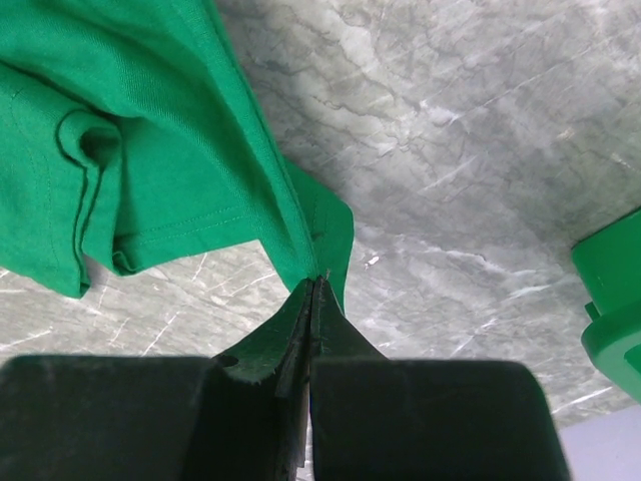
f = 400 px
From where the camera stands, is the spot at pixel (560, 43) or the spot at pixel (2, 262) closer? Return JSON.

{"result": "spot at pixel (560, 43)"}

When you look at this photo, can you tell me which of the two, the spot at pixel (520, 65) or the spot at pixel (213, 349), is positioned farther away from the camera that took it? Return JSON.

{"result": "spot at pixel (213, 349)"}

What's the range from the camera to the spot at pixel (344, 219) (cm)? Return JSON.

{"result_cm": 18.0}

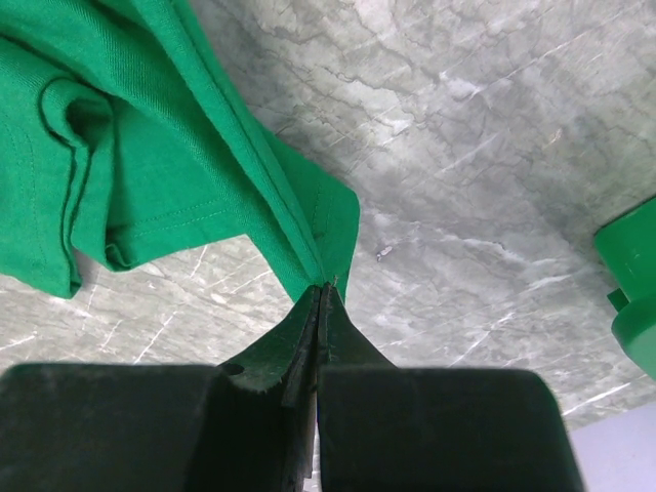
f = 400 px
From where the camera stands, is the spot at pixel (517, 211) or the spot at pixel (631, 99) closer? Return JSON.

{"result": "spot at pixel (631, 99)"}

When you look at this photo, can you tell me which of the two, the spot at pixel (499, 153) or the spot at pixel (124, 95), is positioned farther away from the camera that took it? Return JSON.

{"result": "spot at pixel (499, 153)"}

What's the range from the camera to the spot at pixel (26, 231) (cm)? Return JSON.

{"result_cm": 18.1}

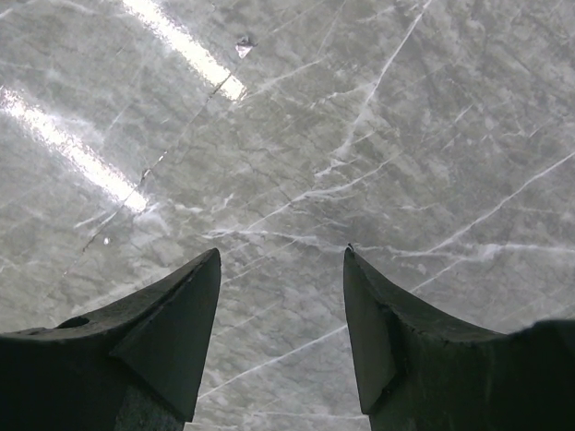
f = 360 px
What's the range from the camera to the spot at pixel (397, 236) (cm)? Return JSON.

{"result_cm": 26.9}

